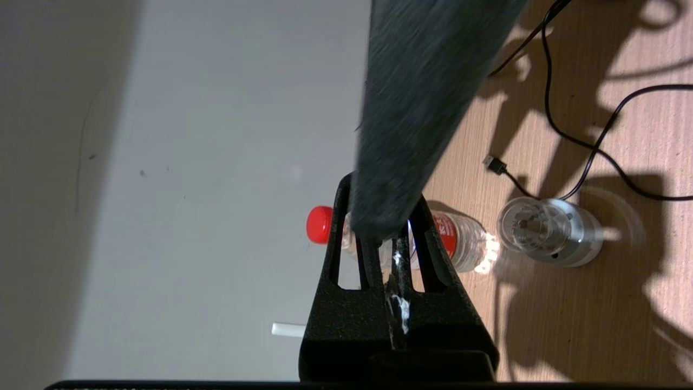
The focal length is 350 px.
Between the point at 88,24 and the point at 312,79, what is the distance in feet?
0.87

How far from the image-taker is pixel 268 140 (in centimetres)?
47.3

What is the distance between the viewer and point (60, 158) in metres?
0.35

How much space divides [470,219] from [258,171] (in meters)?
0.28

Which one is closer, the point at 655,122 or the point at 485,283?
the point at 655,122

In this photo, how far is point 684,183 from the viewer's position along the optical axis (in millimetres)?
274

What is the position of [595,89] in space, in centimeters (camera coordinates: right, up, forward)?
(25.0, 10.9, 34.3)

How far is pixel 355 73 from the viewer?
0.55 meters

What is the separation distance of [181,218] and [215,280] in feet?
0.29

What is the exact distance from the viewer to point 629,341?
0.932 feet

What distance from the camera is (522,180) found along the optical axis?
39.3cm

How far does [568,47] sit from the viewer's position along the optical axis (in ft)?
1.22

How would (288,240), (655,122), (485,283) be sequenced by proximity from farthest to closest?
(288,240) > (485,283) > (655,122)

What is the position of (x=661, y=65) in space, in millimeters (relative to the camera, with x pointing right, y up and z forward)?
(278, 118, 301)

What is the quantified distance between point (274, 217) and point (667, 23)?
1.500 feet

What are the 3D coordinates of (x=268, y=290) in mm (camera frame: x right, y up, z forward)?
(-104, -125, 478)

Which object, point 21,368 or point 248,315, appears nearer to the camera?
point 21,368

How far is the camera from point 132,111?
381mm

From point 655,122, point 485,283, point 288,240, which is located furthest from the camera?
point 288,240

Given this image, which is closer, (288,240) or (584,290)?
(584,290)

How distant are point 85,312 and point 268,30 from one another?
0.40 metres

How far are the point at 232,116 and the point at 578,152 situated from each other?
395 millimetres

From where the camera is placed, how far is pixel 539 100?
39.1cm
